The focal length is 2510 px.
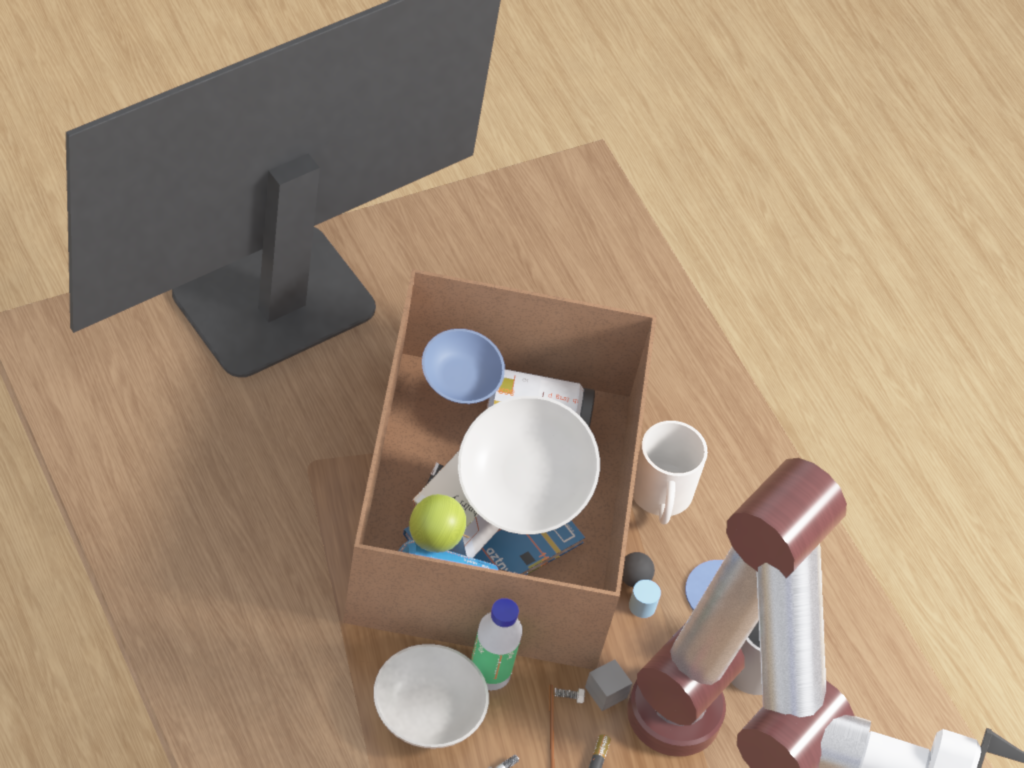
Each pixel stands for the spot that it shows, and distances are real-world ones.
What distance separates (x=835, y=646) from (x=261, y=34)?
210.1cm

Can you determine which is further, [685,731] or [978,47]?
[978,47]

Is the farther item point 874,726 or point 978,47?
point 978,47

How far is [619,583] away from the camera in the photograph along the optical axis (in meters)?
2.802

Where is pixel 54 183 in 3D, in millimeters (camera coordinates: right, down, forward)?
(-800, -351, 4391)

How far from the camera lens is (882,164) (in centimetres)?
466.7

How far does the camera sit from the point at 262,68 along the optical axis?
9.129ft

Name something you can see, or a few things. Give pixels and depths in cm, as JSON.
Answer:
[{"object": "bottle", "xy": [498, 643], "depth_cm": 281.3}, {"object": "block", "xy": [608, 685], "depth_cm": 287.9}]

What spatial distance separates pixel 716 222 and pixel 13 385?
1796mm

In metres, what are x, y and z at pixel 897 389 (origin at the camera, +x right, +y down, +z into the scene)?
(0.671, 0.010, 4.367)

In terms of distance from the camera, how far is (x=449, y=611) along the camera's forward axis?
2869 millimetres

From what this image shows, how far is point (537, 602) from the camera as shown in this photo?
282.7cm

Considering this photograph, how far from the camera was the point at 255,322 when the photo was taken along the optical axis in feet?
10.314

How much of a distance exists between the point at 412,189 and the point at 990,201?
1076 millimetres

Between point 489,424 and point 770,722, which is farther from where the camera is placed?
point 489,424

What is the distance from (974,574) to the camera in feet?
13.663

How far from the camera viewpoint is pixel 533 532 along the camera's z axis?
2860 millimetres

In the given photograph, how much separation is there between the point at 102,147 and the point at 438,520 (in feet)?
1.830
